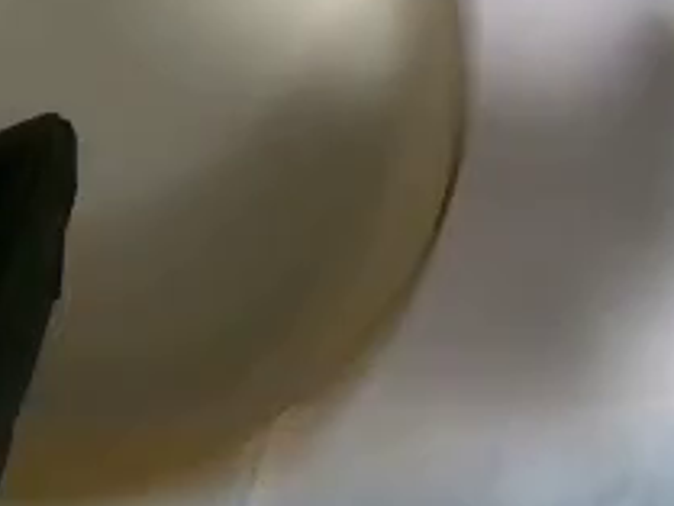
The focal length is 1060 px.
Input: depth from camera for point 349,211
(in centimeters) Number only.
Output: 20
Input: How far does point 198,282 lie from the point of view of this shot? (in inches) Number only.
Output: 8
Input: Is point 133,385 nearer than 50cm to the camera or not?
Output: yep
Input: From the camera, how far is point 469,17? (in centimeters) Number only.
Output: 19
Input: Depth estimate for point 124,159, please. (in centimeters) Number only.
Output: 21
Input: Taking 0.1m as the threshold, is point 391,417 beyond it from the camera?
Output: yep
